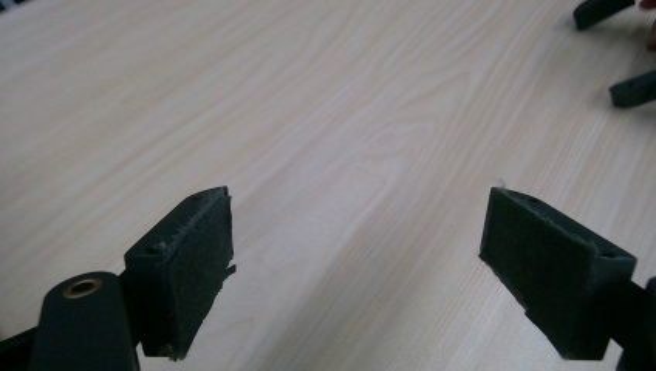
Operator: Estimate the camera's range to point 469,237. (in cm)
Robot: 19.8cm.
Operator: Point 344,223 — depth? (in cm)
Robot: 20.1cm.
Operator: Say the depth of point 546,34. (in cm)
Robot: 29.7cm.
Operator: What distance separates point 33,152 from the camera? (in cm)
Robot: 22.5cm.
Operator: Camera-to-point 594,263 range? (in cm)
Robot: 6.4cm.
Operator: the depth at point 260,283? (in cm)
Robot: 18.2cm.
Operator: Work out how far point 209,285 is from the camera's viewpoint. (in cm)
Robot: 8.3cm.
